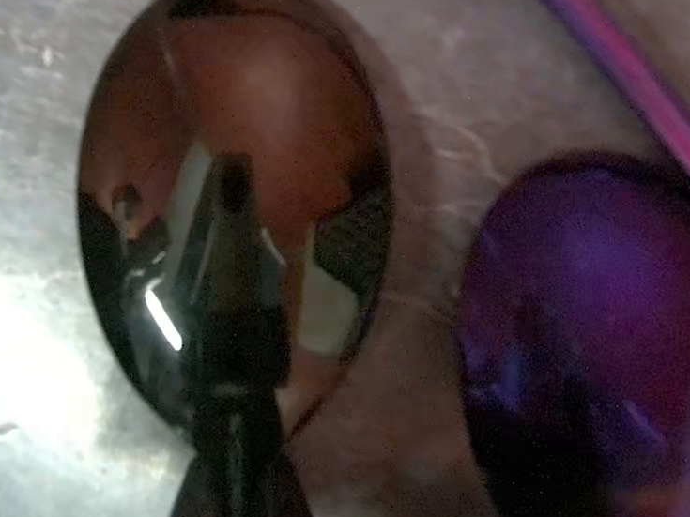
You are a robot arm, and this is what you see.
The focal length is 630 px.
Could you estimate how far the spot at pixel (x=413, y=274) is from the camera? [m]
0.094

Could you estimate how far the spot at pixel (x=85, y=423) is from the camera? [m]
0.097

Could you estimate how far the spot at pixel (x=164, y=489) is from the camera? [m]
0.103

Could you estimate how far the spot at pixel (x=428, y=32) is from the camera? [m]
0.082

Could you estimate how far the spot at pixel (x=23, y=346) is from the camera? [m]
0.091

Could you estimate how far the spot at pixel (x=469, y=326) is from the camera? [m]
0.087

